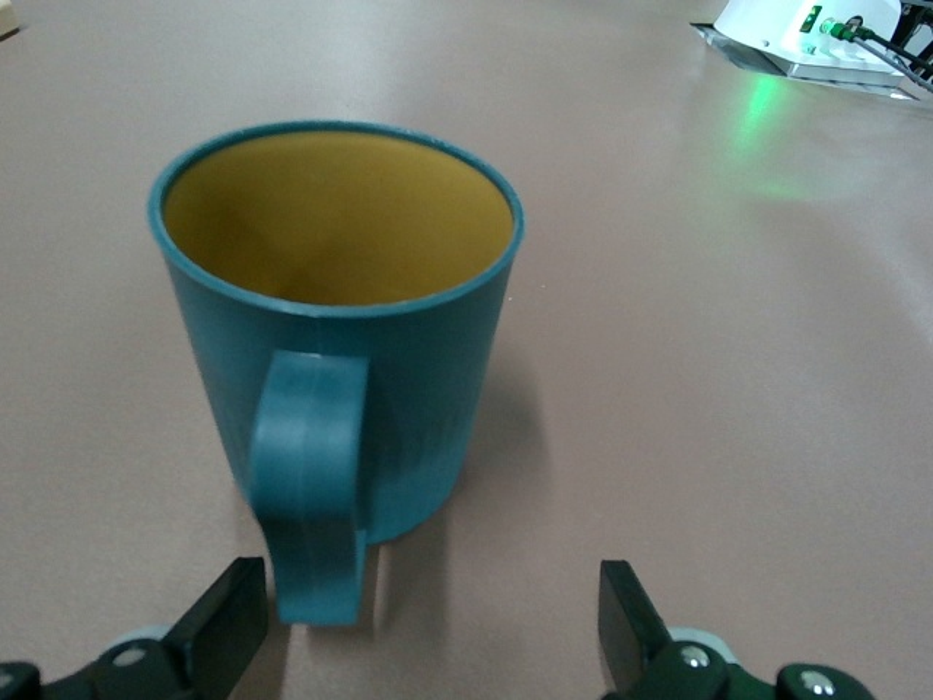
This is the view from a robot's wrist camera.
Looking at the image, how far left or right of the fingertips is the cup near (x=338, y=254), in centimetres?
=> Roughly 3.0 centimetres left.
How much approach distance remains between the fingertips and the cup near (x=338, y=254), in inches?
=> 0.7 inches more.
